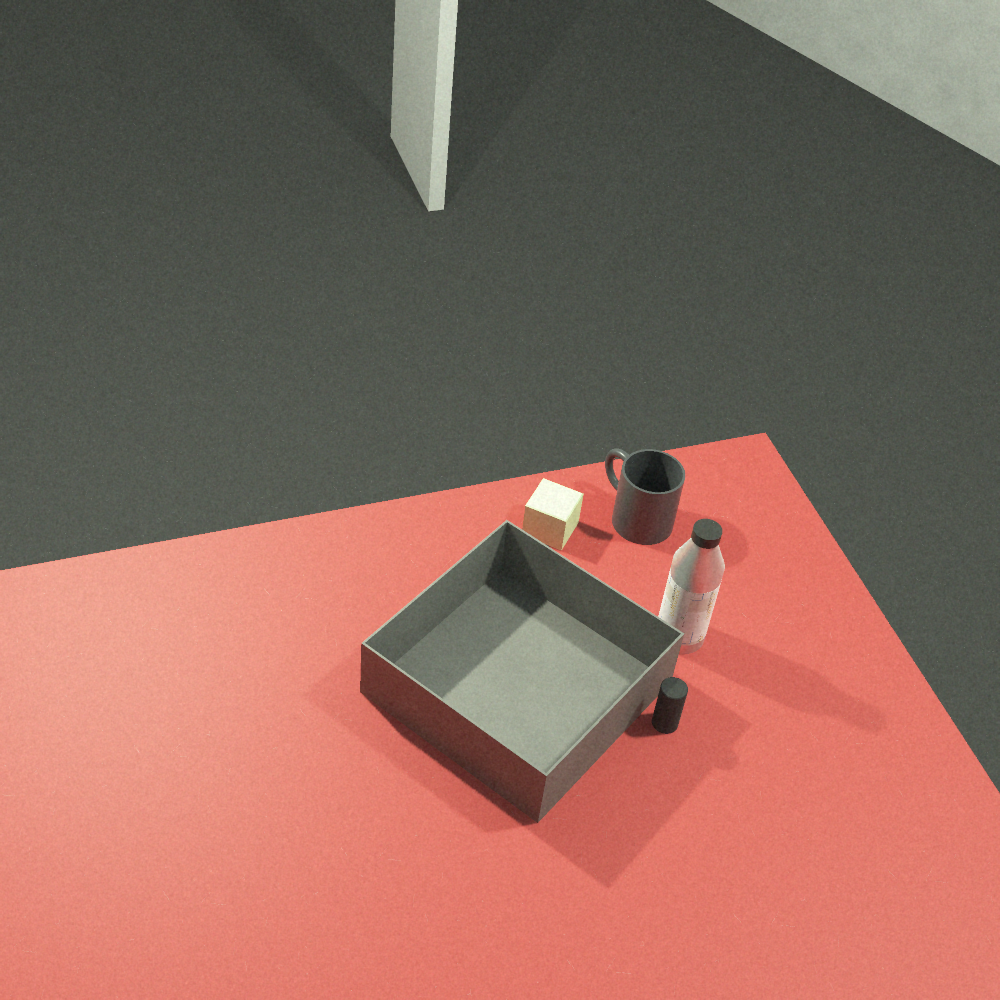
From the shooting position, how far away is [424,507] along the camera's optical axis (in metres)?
1.734

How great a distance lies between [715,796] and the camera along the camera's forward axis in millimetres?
1489

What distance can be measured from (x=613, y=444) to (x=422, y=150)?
903 millimetres

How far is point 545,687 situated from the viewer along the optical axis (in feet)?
5.125

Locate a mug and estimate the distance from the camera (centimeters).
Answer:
(640,506), 167.9 centimeters

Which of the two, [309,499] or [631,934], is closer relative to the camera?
[631,934]

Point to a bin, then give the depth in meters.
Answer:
(519,667), 1.578 meters

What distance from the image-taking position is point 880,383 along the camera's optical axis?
3123 millimetres

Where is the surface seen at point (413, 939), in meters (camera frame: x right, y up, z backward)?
(-0.078, -0.398, -1.354)

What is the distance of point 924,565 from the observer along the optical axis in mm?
2765

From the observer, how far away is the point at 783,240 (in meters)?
3.455

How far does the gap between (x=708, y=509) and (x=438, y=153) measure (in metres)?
1.765

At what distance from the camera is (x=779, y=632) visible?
1.646m

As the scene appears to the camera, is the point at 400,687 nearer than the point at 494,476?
Yes

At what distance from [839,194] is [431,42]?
3.574 ft

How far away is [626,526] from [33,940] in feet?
2.523

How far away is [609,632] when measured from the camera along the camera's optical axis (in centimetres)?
160.5

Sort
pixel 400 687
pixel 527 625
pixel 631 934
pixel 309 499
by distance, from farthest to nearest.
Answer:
1. pixel 309 499
2. pixel 527 625
3. pixel 400 687
4. pixel 631 934

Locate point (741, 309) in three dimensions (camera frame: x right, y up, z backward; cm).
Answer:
(52.7, 41.5, -326.0)
